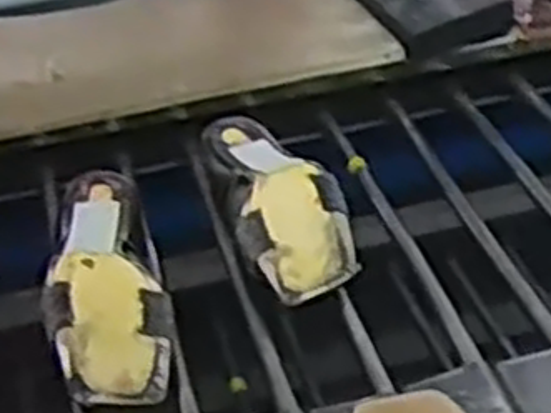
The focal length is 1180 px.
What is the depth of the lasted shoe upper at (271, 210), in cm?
90.2
